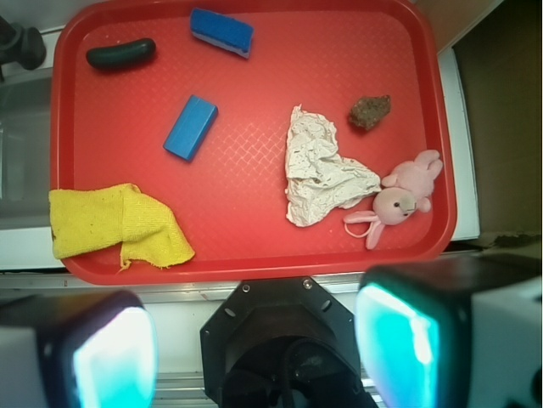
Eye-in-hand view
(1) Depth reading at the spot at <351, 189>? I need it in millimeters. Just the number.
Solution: 284
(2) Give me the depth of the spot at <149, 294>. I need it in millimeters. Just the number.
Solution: 293
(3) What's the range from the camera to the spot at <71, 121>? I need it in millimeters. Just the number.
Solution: 297
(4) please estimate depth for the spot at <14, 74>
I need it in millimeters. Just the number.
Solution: 311
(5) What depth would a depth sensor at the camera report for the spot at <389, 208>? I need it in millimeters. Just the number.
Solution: 272
